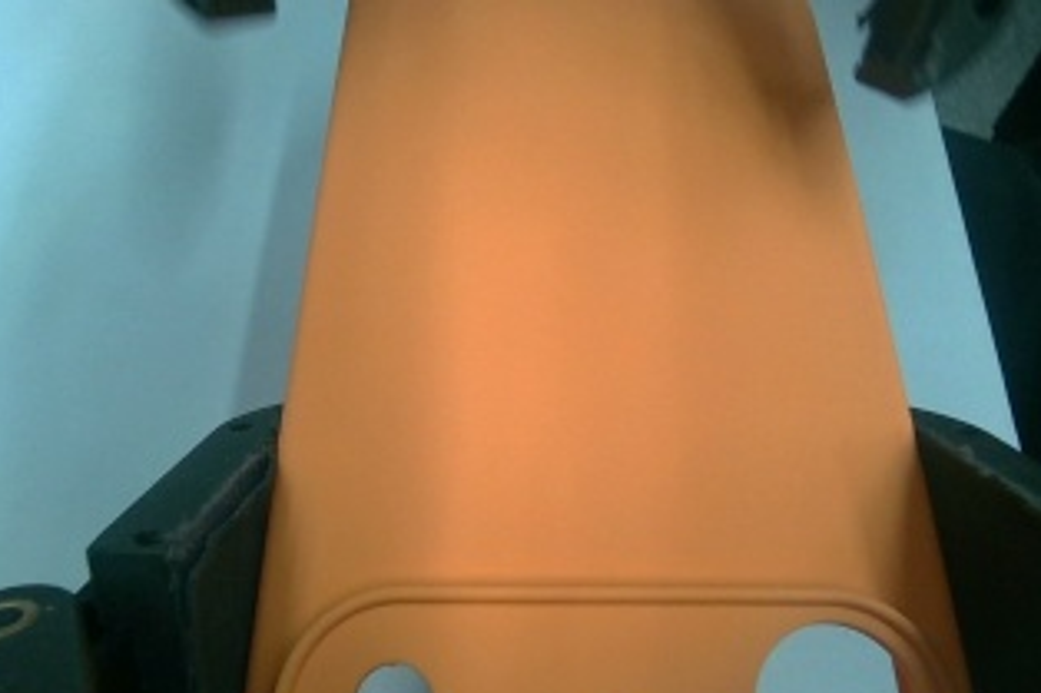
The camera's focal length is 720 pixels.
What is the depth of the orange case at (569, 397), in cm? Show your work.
Physical span ≈ 6.8 cm
Edges: (290, 397), (903, 397)
Span in pixels = 903 − 290 = 613 px
Distance = focal length × physical span ÷ span in pixels = 720 × 6.8 ÷ 613 = 8.0 cm
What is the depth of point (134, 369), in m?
0.159
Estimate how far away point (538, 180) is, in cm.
9.0
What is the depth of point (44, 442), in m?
0.151
